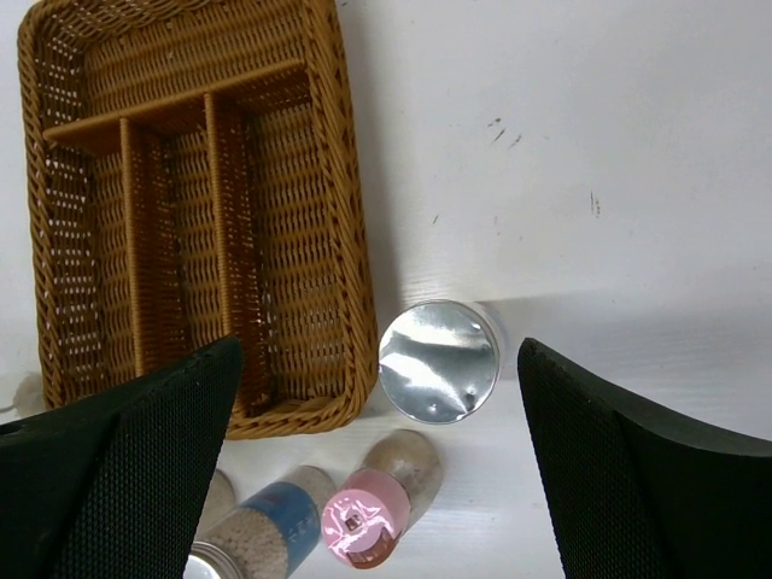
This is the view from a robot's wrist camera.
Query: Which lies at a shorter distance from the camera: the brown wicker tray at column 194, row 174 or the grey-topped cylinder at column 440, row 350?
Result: grey-topped cylinder
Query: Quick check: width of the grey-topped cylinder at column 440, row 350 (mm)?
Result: 56
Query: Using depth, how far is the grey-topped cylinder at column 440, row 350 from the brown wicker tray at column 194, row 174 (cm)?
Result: 31.9
